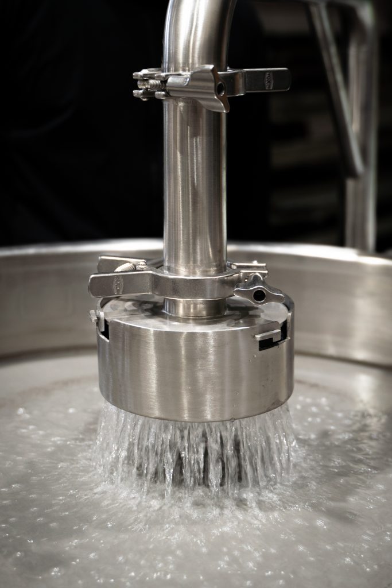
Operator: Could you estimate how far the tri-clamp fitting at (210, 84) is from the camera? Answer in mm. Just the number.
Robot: 913
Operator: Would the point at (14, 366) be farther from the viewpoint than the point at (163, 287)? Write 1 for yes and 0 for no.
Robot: 1
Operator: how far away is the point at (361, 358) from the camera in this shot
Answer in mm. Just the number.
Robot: 1354
